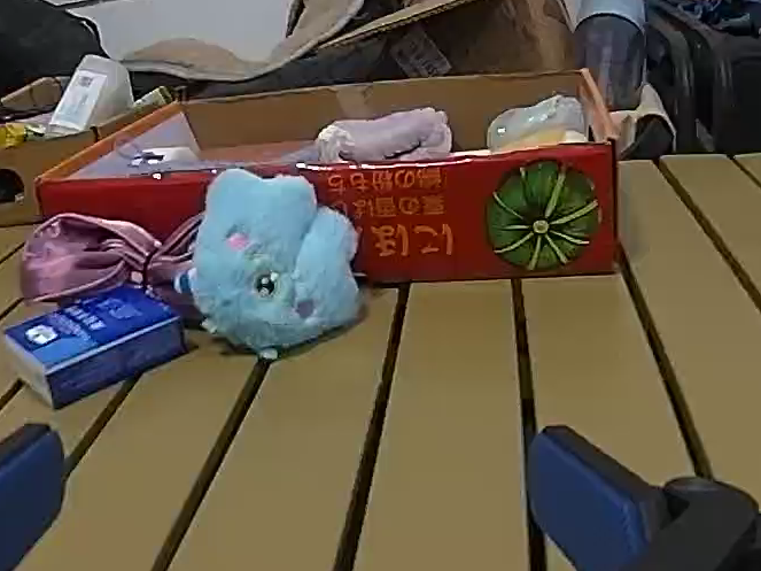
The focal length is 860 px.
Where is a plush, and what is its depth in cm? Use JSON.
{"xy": [271, 285], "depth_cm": 38.9}
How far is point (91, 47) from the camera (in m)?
1.070
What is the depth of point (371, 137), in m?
0.606
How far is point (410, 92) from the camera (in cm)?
63.9
